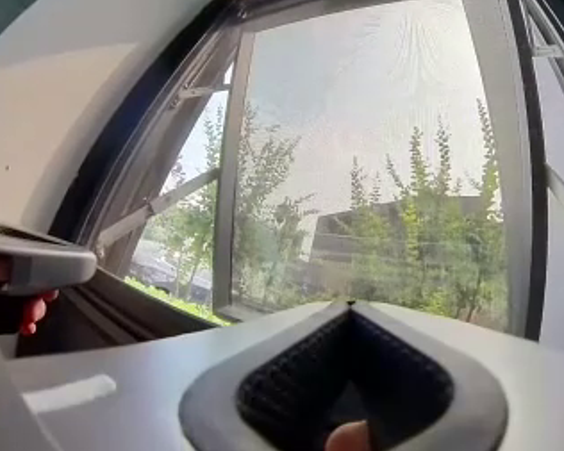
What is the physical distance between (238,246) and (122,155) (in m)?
0.343

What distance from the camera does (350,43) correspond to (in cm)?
51.2

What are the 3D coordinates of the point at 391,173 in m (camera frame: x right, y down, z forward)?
(0.212, -0.097, 0.489)

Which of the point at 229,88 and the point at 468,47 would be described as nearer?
the point at 468,47

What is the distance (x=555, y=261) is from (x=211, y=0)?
929mm

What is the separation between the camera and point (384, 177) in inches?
19.58

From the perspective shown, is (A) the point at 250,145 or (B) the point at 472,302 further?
(A) the point at 250,145

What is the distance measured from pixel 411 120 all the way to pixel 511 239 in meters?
0.297

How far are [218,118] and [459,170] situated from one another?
572mm

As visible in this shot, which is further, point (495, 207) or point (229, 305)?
point (229, 305)

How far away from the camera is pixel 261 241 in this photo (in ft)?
2.161

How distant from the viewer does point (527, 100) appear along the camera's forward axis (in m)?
0.302

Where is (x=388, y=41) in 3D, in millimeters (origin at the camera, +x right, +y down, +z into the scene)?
(217, -398, 467)

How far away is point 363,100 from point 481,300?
46.5 centimetres

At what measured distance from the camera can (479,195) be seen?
40.0 centimetres

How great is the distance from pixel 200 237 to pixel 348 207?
1.193 ft

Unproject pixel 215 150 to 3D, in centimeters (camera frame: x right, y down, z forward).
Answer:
(-17.0, -18.0, 66.4)

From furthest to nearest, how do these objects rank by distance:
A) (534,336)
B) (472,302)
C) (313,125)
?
1. (313,125)
2. (472,302)
3. (534,336)

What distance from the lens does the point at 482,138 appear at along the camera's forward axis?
38.7 centimetres

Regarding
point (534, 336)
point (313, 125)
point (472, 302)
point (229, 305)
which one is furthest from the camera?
point (229, 305)

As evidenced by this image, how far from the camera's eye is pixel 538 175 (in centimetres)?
30.7

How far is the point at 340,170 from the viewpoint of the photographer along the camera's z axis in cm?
54.6

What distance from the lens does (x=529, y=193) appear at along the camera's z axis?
32.5cm
